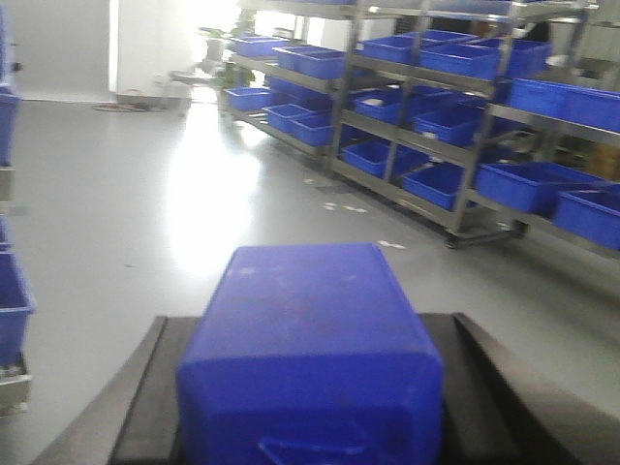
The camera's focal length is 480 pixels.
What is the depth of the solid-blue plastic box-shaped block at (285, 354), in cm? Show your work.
True size: about 4.0 cm
Edges: (184, 354), (438, 354)
Size in the image = 438 - 184 = 254 px
Distance from the camera = focal length * true size / size in the image = 480 * 4.0 / 254 = 7.6 cm
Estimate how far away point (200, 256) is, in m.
2.381
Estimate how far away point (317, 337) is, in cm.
8.1
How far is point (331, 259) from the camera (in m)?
0.112
